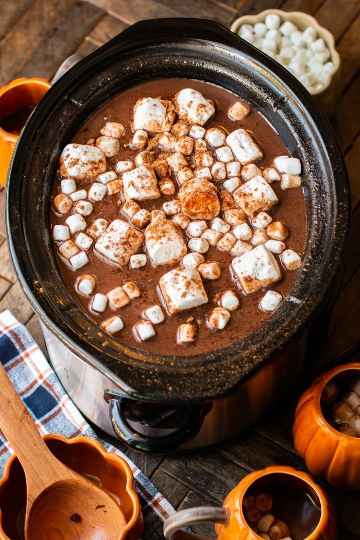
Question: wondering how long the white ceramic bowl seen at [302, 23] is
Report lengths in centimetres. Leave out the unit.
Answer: 11.0

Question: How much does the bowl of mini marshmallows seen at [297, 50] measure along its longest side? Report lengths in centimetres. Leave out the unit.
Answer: 12.2

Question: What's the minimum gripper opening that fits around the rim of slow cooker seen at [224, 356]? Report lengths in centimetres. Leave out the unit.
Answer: 24.9

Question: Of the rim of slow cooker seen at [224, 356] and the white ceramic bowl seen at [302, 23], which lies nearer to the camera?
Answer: rim of slow cooker

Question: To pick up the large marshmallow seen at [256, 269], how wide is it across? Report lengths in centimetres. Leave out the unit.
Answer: 3.2

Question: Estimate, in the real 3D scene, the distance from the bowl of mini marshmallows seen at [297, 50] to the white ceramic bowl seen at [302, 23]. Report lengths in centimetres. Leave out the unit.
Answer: 2.9

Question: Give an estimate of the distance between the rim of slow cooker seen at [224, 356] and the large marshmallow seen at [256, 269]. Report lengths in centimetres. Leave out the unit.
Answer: 7.6

